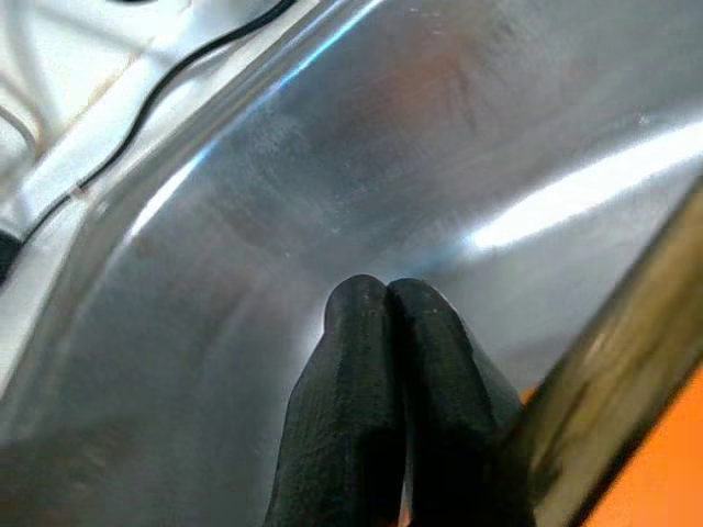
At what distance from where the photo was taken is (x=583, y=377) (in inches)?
3.03

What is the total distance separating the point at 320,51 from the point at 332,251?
0.140 meters

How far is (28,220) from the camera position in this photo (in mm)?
390

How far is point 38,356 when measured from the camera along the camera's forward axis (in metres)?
0.230

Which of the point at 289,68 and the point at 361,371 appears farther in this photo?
the point at 289,68

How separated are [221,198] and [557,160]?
223mm

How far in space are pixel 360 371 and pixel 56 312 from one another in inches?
9.64

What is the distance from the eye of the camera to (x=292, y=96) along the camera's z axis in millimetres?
249

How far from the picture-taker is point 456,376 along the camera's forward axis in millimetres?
67

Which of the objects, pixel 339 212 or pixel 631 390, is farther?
pixel 339 212

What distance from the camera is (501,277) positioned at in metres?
0.312

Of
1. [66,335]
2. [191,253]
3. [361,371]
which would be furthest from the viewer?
[191,253]

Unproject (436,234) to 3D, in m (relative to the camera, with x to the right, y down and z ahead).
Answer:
(0.065, -0.018, 0.329)

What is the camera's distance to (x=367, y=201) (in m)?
0.300

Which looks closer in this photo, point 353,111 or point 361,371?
point 361,371

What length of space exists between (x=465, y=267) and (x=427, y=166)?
8.6cm

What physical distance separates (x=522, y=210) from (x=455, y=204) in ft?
0.159

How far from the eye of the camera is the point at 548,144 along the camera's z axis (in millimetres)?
288

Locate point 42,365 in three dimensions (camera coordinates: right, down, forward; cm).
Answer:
(-15.8, 5.5, 22.9)

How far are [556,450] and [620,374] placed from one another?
20 mm

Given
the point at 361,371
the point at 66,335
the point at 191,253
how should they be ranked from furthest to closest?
1. the point at 191,253
2. the point at 66,335
3. the point at 361,371

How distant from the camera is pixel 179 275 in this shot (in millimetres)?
283

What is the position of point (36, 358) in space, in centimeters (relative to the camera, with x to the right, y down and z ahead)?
(-16.1, 5.2, 23.0)
